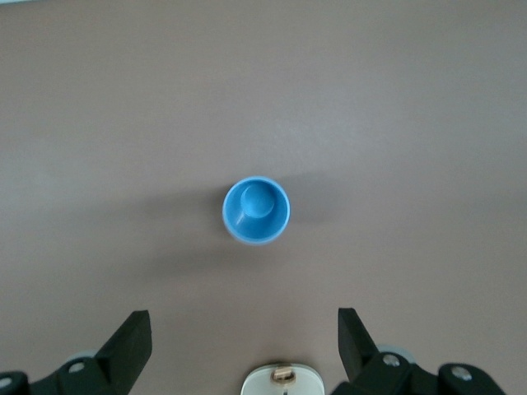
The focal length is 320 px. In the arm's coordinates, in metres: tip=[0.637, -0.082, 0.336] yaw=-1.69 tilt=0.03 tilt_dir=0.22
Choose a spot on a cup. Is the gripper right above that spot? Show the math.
Cup: at (256, 210)
Going straight down, the gripper lands at: (258, 221)
Offset right in the image ≈ -0.003 m
Offset up in the image ≈ 0.015 m
Image right, in the arm's axes = (cos(yaw), sin(yaw)) = (cos(-1.69), sin(-1.69)) = (-0.119, -0.993)
Image up, in the arm's axes = (-sin(yaw), cos(yaw)) = (0.993, -0.119)
Move = offset right × image right + offset up × image up = -0.003 × (-0.119, -0.993) + 0.015 × (0.993, -0.119) = (0.015, 0.001) m
New position = tip + move = (0.637, -0.082) + (0.015, 0.001) = (0.652, -0.081) m
Length of the move = √(0.015² + 0.001²) = 0.015 m
Lined up (within 0.02 m)? 0.015 < 0.02, so yes
